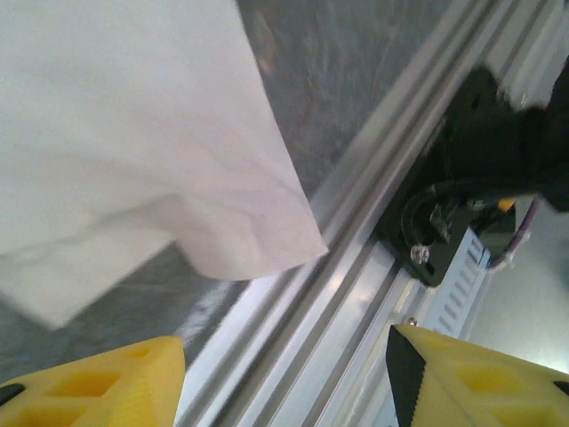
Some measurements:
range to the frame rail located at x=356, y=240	23.0 centimeters
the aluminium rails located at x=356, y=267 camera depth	23.0 centimeters
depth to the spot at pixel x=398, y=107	25.9 centimeters
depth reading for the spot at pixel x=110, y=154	16.3 centimeters
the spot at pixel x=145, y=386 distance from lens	6.8 centimeters
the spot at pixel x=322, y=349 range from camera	21.1 centimeters
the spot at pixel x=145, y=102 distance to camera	17.1 centimeters
